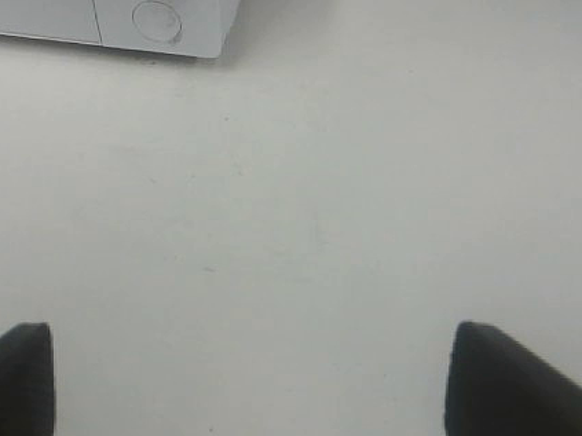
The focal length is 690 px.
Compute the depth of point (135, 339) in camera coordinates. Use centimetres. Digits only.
39
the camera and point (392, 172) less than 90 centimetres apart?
yes
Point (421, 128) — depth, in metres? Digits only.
0.51
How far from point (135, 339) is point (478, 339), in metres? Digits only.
0.31
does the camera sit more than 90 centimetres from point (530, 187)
no
